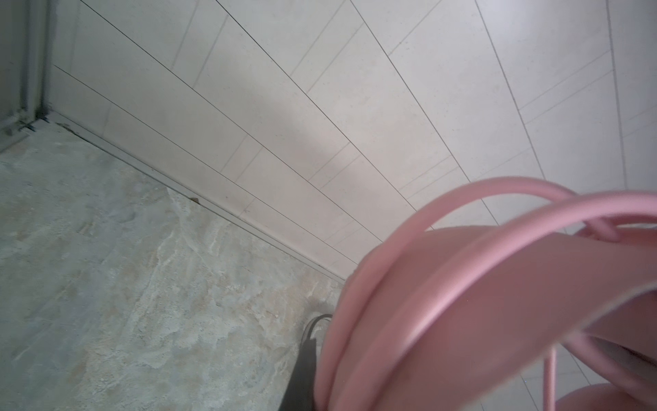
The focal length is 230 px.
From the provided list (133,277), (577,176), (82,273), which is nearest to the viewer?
(82,273)

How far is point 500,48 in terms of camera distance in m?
0.355

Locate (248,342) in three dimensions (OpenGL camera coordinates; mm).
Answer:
(-137, -233, -461)

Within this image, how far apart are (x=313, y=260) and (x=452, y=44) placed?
593 mm

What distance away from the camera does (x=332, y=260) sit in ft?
2.486

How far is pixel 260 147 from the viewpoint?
0.483 meters

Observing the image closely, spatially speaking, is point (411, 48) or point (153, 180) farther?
point (153, 180)

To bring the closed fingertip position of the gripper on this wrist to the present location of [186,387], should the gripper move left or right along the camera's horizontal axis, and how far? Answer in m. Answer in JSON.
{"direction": "left", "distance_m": 0.204}

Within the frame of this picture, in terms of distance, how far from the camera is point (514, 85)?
392 millimetres

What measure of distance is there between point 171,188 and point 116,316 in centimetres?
25.6

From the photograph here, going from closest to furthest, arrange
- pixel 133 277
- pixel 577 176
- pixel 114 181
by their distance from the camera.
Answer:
pixel 133 277, pixel 114 181, pixel 577 176

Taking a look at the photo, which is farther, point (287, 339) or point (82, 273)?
point (287, 339)

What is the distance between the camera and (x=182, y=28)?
350 mm

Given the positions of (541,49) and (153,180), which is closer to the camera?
(541,49)

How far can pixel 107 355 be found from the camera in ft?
1.031

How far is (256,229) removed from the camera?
2.047 feet

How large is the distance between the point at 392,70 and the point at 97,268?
0.551 m

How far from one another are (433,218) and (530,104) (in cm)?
52.2

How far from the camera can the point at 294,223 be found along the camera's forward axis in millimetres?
640

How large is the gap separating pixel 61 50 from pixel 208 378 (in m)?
0.552

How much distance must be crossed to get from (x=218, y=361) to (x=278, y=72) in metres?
0.478

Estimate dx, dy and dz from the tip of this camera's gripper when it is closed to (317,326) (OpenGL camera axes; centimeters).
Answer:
(0.1, -21.8, -51.4)

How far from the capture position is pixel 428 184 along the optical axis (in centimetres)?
54.0

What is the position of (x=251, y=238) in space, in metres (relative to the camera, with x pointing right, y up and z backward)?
(-0.170, -0.050, -0.592)

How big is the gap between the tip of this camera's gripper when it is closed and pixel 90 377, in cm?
38.0

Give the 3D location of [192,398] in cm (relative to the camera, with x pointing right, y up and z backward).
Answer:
(-19.4, -26.2, -35.7)

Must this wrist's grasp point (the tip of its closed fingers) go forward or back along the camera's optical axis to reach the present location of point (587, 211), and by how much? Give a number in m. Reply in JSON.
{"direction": "back", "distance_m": 0.041}
